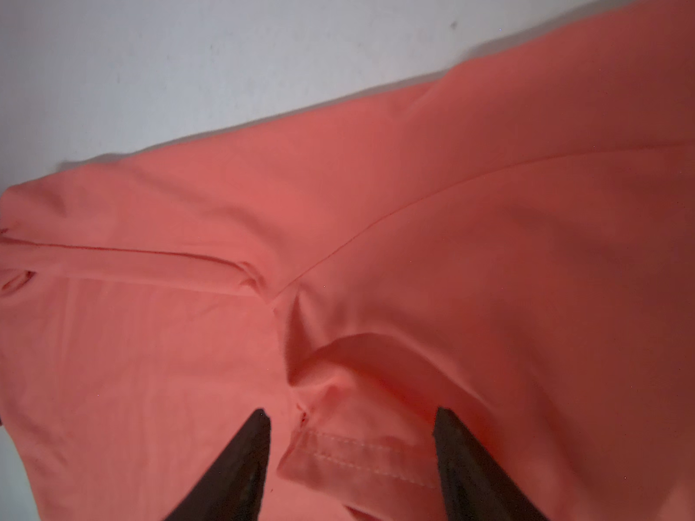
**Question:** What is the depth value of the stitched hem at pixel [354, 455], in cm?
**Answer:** 10.7 centimeters

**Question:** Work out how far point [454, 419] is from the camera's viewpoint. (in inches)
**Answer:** 3.3 inches

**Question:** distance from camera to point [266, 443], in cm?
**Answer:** 9.0 centimeters

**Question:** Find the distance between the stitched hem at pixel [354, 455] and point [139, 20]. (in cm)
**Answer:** 26.4 centimeters

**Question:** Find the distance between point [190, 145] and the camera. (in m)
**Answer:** 0.168 meters

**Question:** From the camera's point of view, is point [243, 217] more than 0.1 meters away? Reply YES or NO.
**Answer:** YES

